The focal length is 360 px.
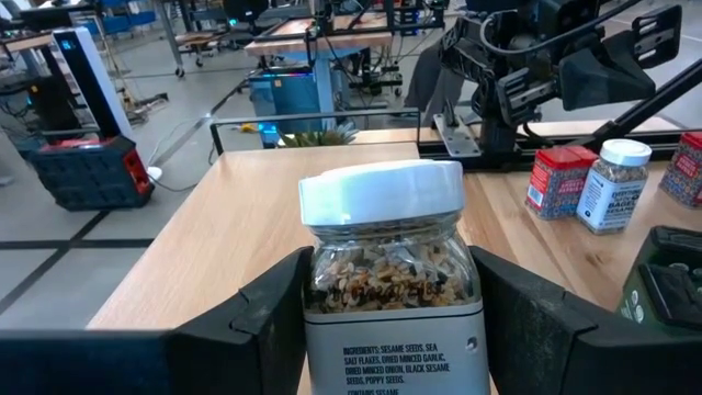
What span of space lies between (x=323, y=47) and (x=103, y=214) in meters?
1.731

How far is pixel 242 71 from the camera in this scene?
454.3cm

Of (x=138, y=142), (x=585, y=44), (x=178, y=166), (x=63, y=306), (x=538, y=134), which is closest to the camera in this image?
(x=585, y=44)

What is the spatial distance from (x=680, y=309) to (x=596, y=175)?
212mm

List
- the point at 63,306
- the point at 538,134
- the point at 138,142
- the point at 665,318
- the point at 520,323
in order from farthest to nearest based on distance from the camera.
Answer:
the point at 138,142 > the point at 63,306 > the point at 538,134 > the point at 665,318 > the point at 520,323

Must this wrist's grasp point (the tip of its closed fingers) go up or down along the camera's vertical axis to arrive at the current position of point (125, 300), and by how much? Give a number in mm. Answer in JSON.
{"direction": "down", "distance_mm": 38}

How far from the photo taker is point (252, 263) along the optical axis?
0.720ft

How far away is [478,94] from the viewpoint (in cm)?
56.3

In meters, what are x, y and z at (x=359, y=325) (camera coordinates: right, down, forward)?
(0.001, 0.029, 0.082)

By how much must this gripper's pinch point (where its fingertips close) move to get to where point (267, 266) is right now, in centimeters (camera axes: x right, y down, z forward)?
(-6.3, 2.1, 10.7)

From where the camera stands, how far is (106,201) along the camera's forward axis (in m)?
2.284

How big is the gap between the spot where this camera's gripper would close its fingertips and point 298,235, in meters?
0.137

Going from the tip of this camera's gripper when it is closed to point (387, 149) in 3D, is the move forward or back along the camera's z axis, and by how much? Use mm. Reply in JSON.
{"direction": "forward", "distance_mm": 228}

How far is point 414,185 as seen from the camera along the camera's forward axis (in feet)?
0.267

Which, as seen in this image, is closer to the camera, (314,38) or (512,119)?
(512,119)

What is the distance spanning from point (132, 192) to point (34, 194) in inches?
36.22

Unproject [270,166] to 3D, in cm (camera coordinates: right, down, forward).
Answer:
(-7.7, -3.2, 33.0)

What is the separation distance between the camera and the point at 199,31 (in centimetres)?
456.9

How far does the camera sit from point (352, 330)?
3.23 inches

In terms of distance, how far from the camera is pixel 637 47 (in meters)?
0.359

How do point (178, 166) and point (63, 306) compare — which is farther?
point (178, 166)

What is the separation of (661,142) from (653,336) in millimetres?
738

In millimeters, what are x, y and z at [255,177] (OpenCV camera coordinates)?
(-87, -21, 314)

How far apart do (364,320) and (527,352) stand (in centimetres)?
3.5

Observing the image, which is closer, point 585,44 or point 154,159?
point 585,44

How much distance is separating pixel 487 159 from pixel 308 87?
1877mm

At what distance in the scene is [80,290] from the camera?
1.692m
